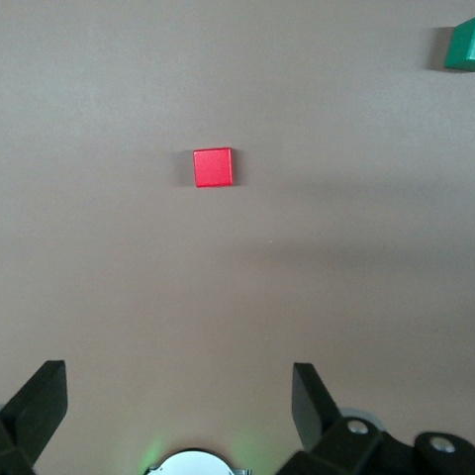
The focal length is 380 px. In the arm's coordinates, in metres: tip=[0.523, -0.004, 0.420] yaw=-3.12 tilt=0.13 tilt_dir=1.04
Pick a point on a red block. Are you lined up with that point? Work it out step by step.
Red block: pixel (213, 162)
Where the gripper would land: (215, 227)
Gap right in the image ≈ 0.000 m
Gap up in the image ≈ 0.096 m
Image right, in the arm's axes = (cos(yaw), sin(yaw)) = (cos(-3.12), sin(-3.12)) = (-1.000, -0.022)
Image up, in the arm's axes = (-sin(yaw), cos(yaw)) = (0.022, -1.000)
Move = gap right * image right + gap up * image up = 0.000 * (-1.000, -0.022) + 0.096 * (0.022, -1.000) = (0.002, -0.096) m
Goal = tip + move = (0.523, -0.004) + (0.002, -0.096) = (0.525, -0.100) m
Distance to move = sqrt(0.002^2 + (-0.096)^2) = 0.096 m
Lined up (within 0.02 m)? 0.096 >= 0.02, so no
